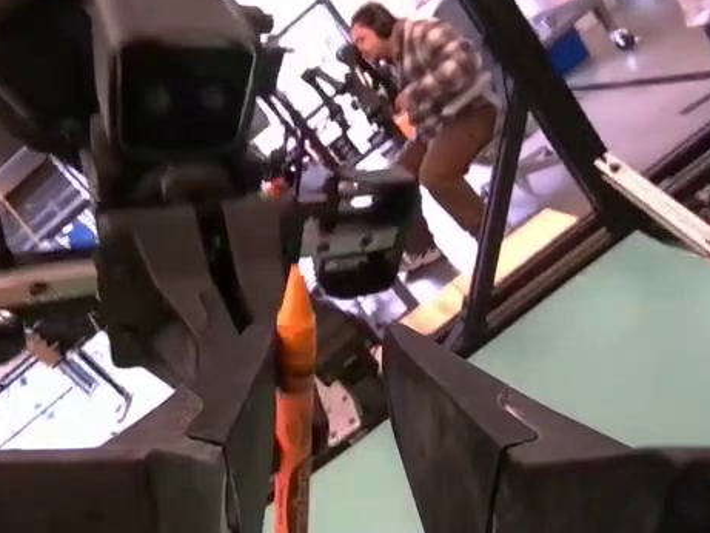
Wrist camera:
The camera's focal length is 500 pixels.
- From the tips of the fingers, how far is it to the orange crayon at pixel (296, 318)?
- Around 0.011 m to the orange crayon at pixel (296, 318).
